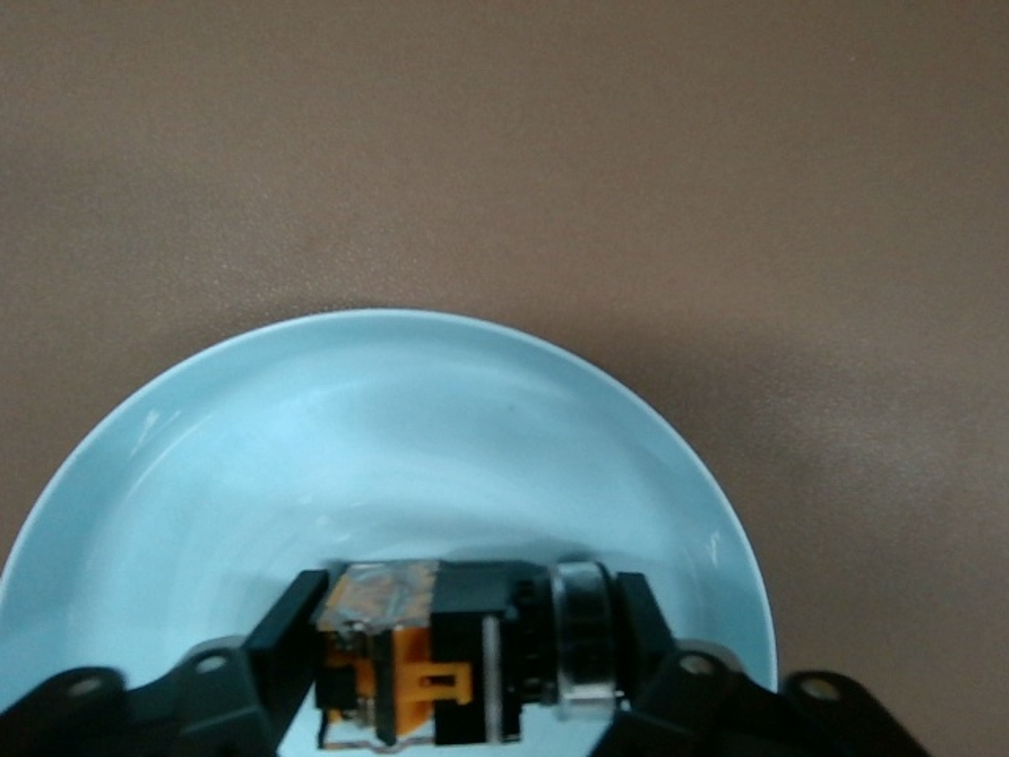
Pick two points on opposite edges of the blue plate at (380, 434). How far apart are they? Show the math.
Physical size ~ 15.9 cm
Opposite edges: (33, 512), (722, 494)
Size in the image = sqrt((722 - 33)**2 + (512 - 494)**2) = 689 px
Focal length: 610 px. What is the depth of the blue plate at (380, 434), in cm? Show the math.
Depth = focal length * physical size / size in the image = 610 * 15.9 / 689 = 14.1 cm
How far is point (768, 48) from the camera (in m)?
0.156
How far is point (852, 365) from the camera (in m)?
0.162
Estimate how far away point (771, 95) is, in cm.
15.7
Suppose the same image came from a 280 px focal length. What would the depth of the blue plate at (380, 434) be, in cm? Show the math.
Depth = focal length * physical size / size in the image = 280 * 15.9 / 689 = 6.5 cm
